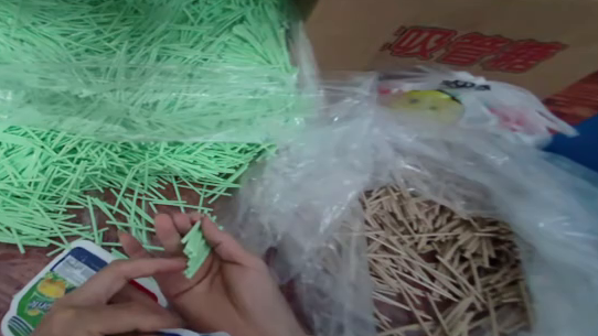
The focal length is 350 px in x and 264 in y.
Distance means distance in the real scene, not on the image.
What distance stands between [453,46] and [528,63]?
0.406 feet

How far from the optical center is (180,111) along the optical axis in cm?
38.6

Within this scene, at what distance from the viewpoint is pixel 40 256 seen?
0.336 meters

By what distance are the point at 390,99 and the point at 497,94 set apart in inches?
5.26

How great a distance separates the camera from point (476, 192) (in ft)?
1.883

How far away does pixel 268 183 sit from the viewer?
43.3 centimetres

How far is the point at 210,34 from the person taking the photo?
43.7 cm

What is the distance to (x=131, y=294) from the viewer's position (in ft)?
0.824

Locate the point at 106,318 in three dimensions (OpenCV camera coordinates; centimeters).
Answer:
(-10.6, 11.9, 19.3)

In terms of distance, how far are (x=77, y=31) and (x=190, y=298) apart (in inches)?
15.72

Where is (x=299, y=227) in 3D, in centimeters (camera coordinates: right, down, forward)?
(-0.3, 8.5, 43.7)

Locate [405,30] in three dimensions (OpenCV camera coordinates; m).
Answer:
(0.155, -0.284, 0.628)

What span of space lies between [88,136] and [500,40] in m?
0.634

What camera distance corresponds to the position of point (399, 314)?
1.604 feet

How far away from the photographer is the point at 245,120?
1.417 ft

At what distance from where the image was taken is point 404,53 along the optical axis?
67.9cm
